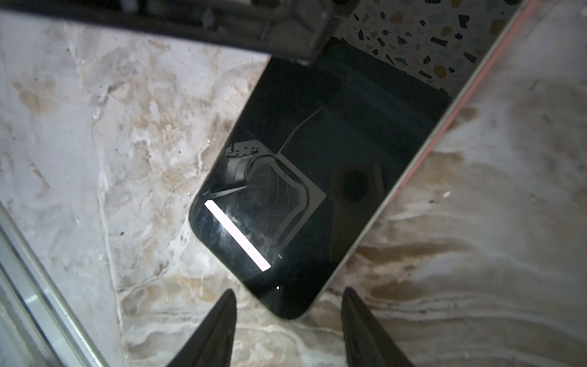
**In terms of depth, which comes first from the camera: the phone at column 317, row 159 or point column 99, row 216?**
the phone at column 317, row 159

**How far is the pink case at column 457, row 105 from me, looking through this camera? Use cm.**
8.0 centimeters

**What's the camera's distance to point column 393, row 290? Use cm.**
9.1 centimeters

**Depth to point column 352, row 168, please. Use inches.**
3.5 inches

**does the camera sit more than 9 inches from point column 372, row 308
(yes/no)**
no

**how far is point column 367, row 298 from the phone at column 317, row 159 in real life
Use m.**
0.064 meters

